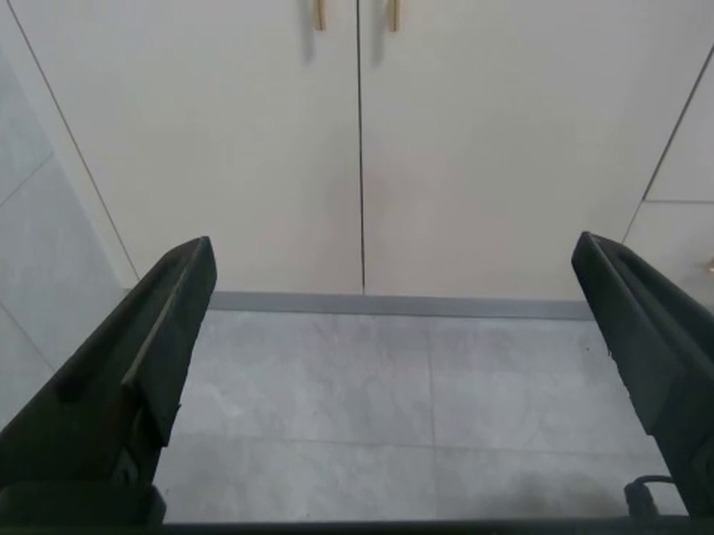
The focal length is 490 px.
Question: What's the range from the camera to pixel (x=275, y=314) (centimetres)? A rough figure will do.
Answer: Estimated at 100 cm.

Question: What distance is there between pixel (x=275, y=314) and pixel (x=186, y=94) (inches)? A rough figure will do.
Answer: Somewhere around 20 in.

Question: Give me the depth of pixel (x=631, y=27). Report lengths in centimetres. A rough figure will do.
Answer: 54 cm.

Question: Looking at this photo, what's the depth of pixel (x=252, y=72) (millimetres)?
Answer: Maybe 597 mm.

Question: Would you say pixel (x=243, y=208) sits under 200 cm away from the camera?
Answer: yes

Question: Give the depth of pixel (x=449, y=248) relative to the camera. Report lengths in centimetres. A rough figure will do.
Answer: 79 cm.

